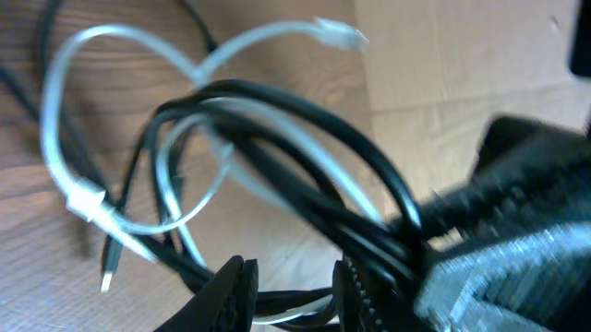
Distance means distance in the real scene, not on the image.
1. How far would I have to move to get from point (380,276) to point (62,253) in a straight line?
0.185 m.
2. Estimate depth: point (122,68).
0.207 m.
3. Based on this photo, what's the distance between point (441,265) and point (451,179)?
0.746 m.
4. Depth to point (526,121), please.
0.112 m.
